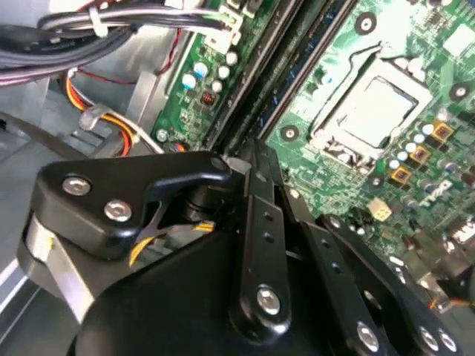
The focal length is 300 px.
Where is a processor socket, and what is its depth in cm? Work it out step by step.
Location: (372, 112)
Edges: (335, 157), (402, 70)
Apparent size = √((402 - 335)² + (157 - 70)²) = 110 px
Physical size ≈ 6.5 cm
Depth = focal length × physical size / apparent size = 300 × 6.5 / 110 = 17.7 cm
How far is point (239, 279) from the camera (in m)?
0.067
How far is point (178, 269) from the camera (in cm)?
6.9
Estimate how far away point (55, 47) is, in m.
0.118
